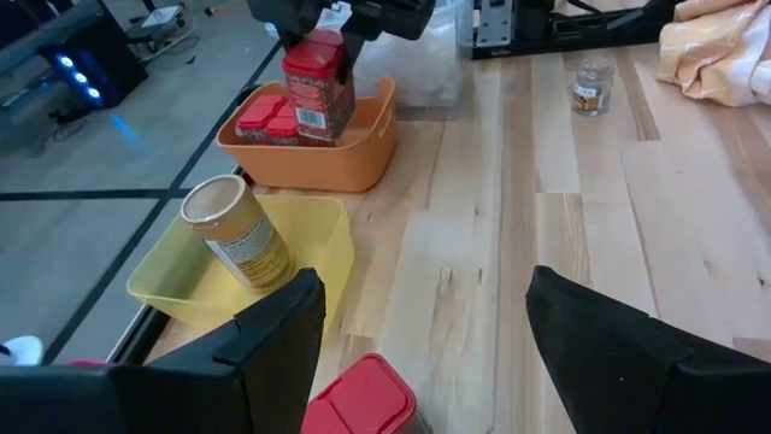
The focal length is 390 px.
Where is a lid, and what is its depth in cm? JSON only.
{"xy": [311, 60], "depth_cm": 34.5}
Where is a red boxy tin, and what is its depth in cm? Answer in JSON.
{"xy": [322, 98], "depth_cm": 36.4}
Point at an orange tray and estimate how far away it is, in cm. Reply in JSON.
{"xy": [343, 168], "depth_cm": 43.8}
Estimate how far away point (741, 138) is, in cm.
40.6
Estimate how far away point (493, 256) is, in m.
0.376
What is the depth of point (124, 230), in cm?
196.6
